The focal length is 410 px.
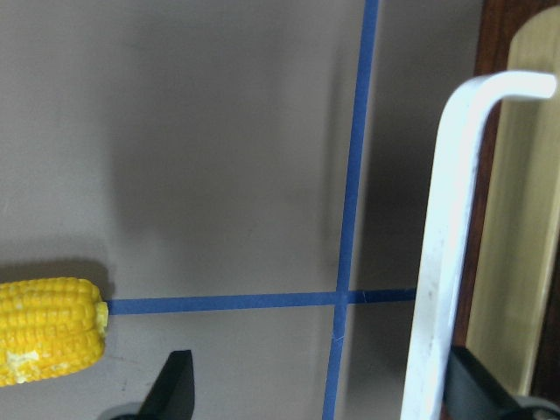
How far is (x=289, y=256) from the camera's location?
29.3cm

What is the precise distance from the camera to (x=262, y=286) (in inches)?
11.54

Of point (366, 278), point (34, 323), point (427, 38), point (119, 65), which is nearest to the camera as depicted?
point (34, 323)

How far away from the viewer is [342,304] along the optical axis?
12.41 inches

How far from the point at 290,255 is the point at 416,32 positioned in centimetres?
17.7

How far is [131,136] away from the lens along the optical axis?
0.245 meters

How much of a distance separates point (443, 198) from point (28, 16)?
0.227 metres

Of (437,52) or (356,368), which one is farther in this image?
(356,368)

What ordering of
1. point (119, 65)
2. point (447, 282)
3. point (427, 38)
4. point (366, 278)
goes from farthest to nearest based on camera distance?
1. point (366, 278)
2. point (427, 38)
3. point (119, 65)
4. point (447, 282)

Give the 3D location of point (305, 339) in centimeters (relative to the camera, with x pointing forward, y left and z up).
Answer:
(31.3, -1.4, -9.9)

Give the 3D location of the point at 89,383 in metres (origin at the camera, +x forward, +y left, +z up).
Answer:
(0.272, 0.132, -0.116)

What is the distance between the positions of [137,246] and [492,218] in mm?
203

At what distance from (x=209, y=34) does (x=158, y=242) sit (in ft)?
0.437

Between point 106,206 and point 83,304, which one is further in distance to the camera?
point 106,206

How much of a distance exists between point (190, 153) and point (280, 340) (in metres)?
0.153

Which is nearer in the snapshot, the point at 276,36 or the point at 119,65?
the point at 119,65

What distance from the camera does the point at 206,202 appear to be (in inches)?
10.55

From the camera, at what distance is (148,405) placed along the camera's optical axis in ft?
0.354

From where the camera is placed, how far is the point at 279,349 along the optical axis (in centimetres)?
30.9

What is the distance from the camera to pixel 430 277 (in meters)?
0.145

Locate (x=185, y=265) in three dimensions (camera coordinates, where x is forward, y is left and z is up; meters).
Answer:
(0.273, 0.068, -0.037)

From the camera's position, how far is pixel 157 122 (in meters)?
0.248

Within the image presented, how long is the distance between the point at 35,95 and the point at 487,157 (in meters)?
0.240
